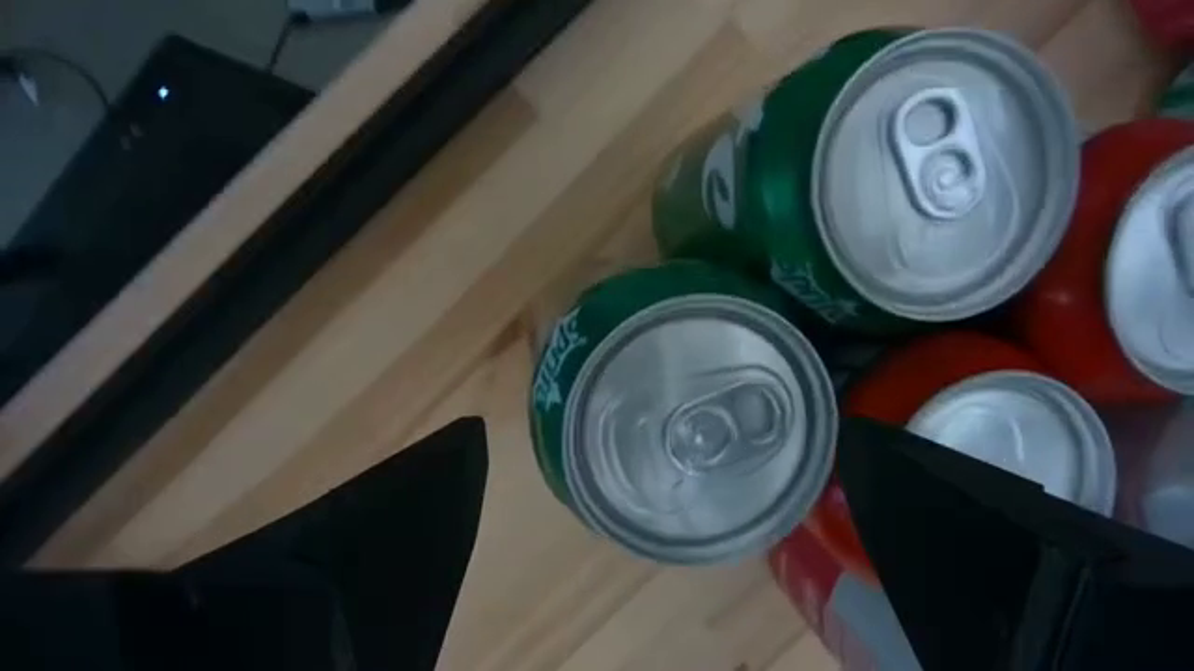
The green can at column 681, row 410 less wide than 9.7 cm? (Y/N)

Y

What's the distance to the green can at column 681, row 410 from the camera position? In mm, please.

115

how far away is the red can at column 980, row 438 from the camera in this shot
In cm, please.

12.3

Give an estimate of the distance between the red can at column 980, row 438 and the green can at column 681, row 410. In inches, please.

2.5

